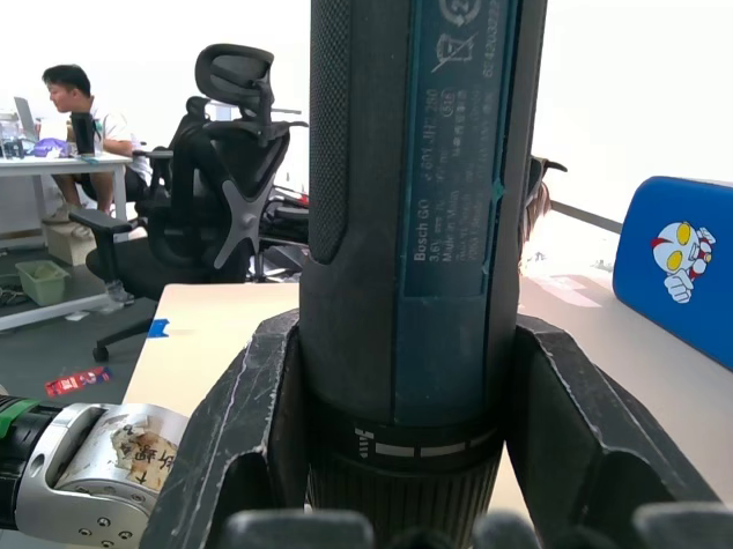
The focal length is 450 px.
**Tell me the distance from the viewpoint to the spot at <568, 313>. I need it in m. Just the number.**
0.607

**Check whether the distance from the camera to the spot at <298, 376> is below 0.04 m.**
nope

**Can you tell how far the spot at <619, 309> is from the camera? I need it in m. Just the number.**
0.638

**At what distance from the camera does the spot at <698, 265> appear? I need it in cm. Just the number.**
53.6

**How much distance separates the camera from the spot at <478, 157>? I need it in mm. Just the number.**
60

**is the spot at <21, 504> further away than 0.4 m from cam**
nope

